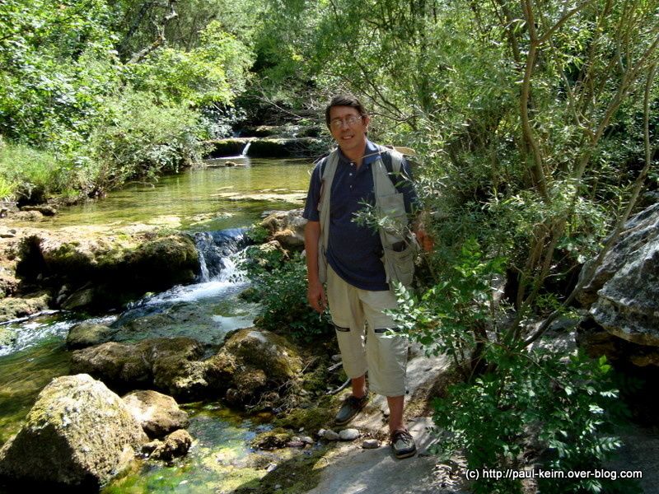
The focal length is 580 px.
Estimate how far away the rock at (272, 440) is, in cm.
375.6
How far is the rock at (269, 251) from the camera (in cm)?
582.0
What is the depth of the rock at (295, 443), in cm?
366.5
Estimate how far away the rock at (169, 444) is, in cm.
376.0
